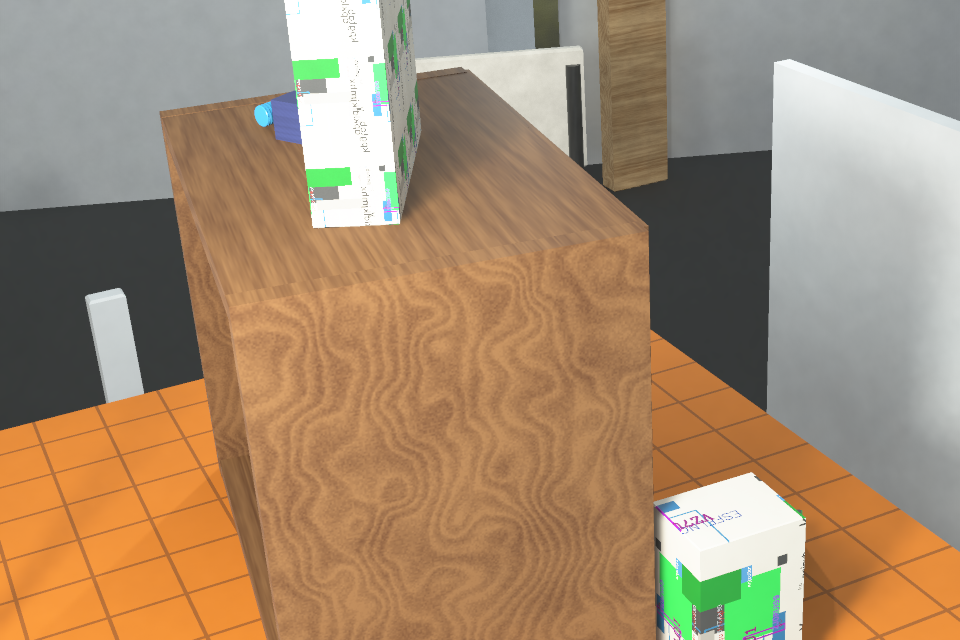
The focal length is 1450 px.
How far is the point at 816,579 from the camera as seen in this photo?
1.03 metres

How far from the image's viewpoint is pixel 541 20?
4093 mm

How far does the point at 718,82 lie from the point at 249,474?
139.66 inches

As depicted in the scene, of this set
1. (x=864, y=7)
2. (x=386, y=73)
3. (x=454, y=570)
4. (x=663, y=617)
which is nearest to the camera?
(x=386, y=73)

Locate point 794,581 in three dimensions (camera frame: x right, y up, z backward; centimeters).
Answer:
(19.8, -16.5, -91.6)

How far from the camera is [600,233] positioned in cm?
82.1

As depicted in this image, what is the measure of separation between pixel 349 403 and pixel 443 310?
7.4 cm

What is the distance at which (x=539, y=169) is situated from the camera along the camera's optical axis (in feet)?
3.04

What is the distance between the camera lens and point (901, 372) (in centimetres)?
146.7

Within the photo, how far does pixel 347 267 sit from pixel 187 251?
0.36 m

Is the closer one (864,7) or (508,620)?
(508,620)

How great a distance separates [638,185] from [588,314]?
3.60 m

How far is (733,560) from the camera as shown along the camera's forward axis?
2.913ft

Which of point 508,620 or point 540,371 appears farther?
point 508,620

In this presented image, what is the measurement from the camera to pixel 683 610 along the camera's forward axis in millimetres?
916

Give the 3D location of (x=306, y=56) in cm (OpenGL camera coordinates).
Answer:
(-9.7, 14.7, -81.3)

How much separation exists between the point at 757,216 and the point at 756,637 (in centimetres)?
328.5

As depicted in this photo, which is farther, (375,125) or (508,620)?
(508,620)

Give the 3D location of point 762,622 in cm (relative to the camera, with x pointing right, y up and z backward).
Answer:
(17.8, -19.1, -91.9)

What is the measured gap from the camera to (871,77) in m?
4.52

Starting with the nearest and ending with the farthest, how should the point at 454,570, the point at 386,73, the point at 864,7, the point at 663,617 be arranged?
the point at 386,73 → the point at 454,570 → the point at 663,617 → the point at 864,7

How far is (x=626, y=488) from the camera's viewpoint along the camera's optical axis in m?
0.89

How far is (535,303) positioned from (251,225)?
18.2 cm
